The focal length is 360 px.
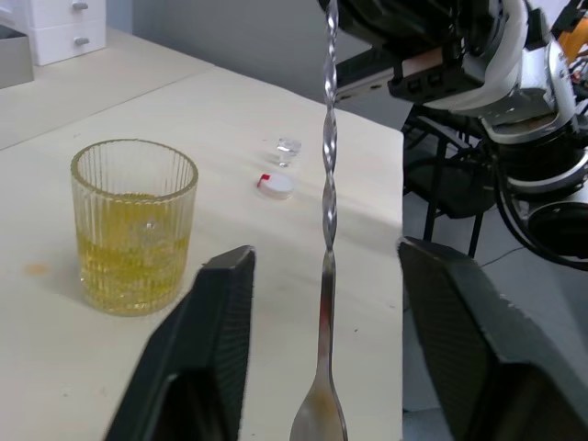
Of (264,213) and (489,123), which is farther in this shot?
(264,213)

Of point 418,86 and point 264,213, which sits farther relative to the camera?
point 264,213

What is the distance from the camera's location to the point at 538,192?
0.294 metres

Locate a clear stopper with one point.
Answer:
[286,149]

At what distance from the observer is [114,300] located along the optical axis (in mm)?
234

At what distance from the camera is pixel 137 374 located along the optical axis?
2.37 inches

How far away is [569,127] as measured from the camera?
0.842 feet

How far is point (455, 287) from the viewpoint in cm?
6.9

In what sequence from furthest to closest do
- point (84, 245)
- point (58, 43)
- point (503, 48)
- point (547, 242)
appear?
point (58, 43), point (547, 242), point (84, 245), point (503, 48)

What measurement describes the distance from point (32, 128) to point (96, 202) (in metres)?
0.274

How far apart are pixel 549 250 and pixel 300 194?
24.7 centimetres

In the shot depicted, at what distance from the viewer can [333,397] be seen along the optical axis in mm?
102

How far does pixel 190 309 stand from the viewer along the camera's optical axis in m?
0.067

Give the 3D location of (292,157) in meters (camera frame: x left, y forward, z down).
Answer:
(0.002, 0.467, -0.081)

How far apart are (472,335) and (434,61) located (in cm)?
14.0

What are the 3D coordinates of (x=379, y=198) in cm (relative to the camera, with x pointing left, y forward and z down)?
(-11.1, 46.8, -2.8)

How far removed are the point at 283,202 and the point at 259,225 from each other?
5.5cm

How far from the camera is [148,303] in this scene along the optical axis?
0.239 metres
